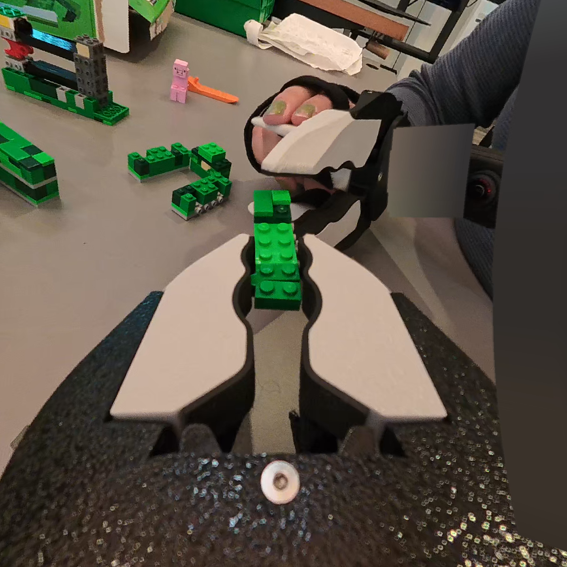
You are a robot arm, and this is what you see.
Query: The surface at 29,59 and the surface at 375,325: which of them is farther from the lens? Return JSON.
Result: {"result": "surface at 29,59"}
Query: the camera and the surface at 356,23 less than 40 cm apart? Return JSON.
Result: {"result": false}
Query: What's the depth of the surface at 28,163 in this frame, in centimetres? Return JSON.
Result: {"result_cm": 17.6}
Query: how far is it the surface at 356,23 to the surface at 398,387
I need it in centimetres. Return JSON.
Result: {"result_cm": 98.9}
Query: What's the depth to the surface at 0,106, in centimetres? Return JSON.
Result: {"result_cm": 24.9}
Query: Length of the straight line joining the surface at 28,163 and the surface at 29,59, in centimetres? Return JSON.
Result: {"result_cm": 17.4}
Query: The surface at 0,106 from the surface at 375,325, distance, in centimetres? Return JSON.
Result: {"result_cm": 34.5}
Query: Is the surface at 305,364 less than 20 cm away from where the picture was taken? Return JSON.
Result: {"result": true}
